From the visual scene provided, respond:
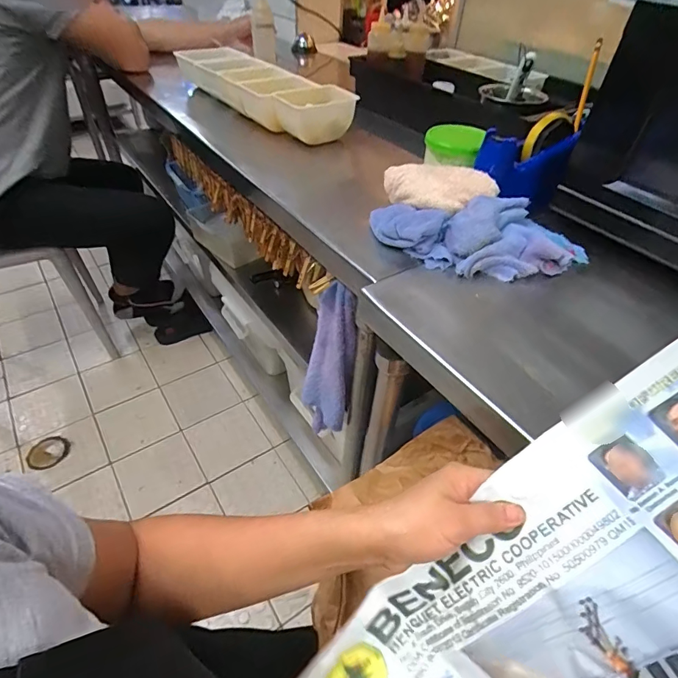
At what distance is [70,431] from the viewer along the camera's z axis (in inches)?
52.45

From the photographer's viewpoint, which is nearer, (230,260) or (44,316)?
(230,260)

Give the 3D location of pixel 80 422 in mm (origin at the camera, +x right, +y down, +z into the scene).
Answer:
(-814, 264, 1353)

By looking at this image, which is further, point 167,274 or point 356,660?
point 167,274

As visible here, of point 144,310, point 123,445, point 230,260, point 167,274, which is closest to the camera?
point 230,260

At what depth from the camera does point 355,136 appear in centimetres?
82.4

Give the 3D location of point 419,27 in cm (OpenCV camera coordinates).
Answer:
(17.0, -65.7, 90.5)

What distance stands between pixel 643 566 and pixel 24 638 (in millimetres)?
329

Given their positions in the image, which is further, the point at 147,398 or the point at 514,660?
the point at 147,398

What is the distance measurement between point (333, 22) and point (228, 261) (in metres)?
0.999

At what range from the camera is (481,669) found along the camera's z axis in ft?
1.041

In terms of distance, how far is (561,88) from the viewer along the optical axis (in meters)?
0.930

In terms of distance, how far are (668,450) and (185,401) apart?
137.0 centimetres

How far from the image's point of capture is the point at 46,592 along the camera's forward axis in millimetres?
196

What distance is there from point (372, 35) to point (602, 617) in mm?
1017

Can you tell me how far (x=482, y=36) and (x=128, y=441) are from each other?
1.502m

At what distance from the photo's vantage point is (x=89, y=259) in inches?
75.86

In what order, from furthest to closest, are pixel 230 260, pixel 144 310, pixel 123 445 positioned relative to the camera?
pixel 144 310, pixel 123 445, pixel 230 260

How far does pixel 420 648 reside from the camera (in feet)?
1.070

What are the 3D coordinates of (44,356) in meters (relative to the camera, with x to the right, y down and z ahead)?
(-1.079, 0.066, 1.571)

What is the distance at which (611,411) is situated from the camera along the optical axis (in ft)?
1.013

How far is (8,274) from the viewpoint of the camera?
1779 millimetres

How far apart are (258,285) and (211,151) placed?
35.0cm
